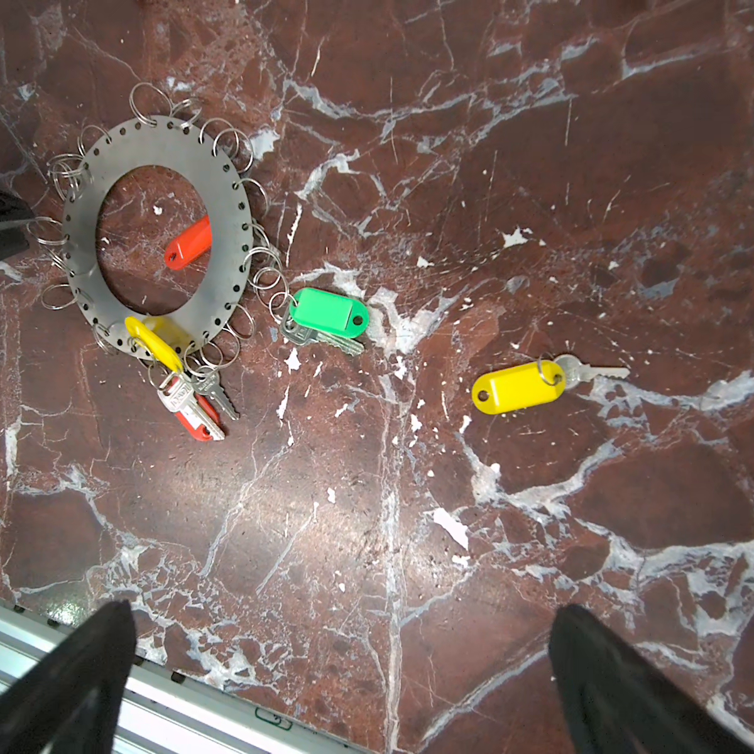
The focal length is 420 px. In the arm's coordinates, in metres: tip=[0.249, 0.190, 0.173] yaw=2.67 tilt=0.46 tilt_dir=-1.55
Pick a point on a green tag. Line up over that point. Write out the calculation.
Green tag: pixel (328, 312)
Where the gripper would land: (394, 450)
Gap right in the picture ~ -0.037 m
Gap up in the picture ~ 0.078 m
Picture right, in the arm's axes = (cos(yaw), sin(yaw)) = (cos(2.67), sin(2.67)) = (-0.891, 0.454)
Picture up, in the arm's axes = (-sin(yaw), cos(yaw)) = (-0.454, -0.891)
Move = gap right * picture right + gap up * picture up = -0.037 * (-0.891, 0.454) + 0.078 * (-0.454, -0.891) = (-0.002, -0.086) m
Goal = tip + move = (0.249, 0.190) + (-0.002, -0.086) = (0.247, 0.104) m
Distance to move = sqrt((-0.002)**2 + (-0.086)**2) = 0.086 m
Lined up already (within 0.02 m)? 0.086 >= 0.02, so no
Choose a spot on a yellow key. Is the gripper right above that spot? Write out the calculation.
Yellow key: pixel (513, 388)
Where the gripper would land: (394, 450)
Gap right in the picture ~ 0.065 m
Gap up in the picture ~ 0.037 m
Picture right, in the arm's axes = (cos(yaw), sin(yaw)) = (cos(2.67), sin(2.67)) = (-0.891, 0.454)
Picture up, in the arm's axes = (-sin(yaw), cos(yaw)) = (-0.454, -0.891)
Move = gap right * picture right + gap up * picture up = 0.065 * (-0.891, 0.454) + 0.037 * (-0.454, -0.891) = (-0.075, -0.003) m
Goal = tip + move = (0.249, 0.190) + (-0.075, -0.003) = (0.174, 0.187) m
Distance to move = sqrt((-0.075)**2 + (-0.003)**2) = 0.075 m
Lined up (within 0.02 m)? 0.075 >= 0.02, so no
